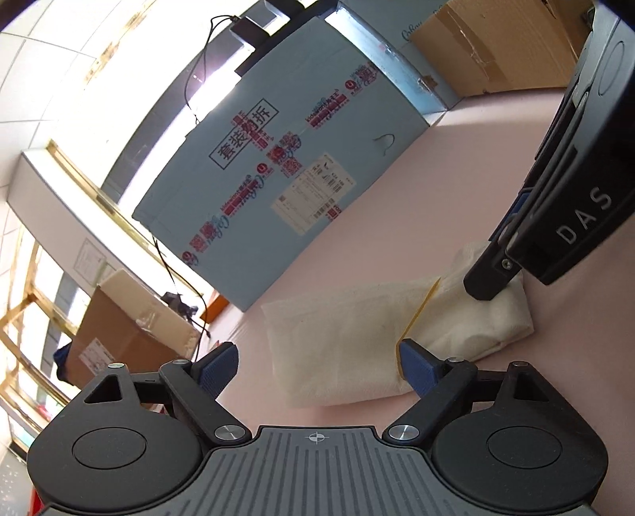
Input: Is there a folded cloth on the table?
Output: Yes, a folded cloth is lying on the table.
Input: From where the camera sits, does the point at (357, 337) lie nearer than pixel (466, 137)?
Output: yes
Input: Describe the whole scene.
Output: A dark gripper reaches over a pale pinkish surface where a cream cloth lies folded with a yellowish band around it. A large light blue box with red markings and a white label stands behind it, with brown cardboard boxes nearby. The view is tilted, and bright windows and ceiling panels show at the left.
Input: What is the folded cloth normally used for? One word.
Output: Wiping
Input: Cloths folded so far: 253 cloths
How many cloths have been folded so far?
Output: 253 cloths
